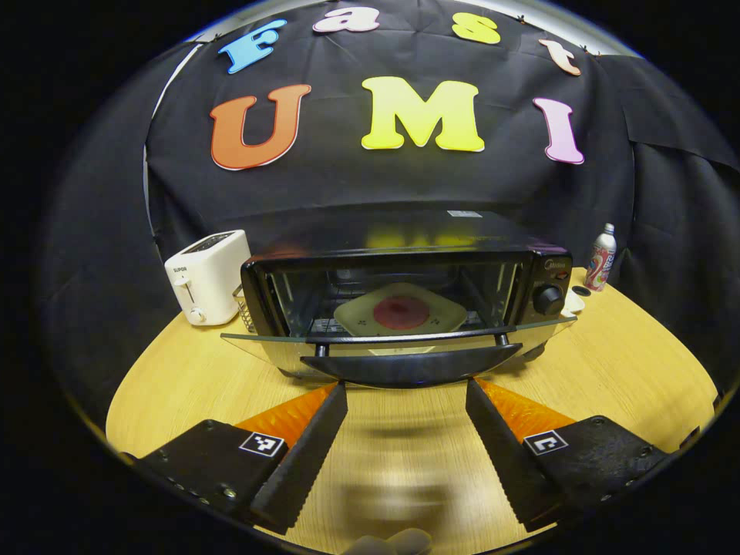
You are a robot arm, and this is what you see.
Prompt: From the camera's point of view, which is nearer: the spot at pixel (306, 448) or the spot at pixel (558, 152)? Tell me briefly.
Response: Looks like the spot at pixel (306, 448).

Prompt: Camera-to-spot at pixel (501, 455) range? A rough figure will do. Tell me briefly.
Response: It's roughly 65 millimeters from the lens.

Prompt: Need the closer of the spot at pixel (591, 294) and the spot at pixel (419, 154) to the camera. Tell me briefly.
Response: the spot at pixel (591, 294)

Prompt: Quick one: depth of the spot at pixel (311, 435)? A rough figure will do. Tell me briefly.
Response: I'd say 85 millimeters.

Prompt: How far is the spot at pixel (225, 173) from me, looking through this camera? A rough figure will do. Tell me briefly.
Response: Estimated at 520 millimeters.

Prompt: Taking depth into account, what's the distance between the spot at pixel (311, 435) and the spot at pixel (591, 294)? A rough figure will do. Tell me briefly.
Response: Just about 586 millimeters.

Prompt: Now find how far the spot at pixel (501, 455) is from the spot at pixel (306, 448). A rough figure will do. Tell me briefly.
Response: ~81 millimeters

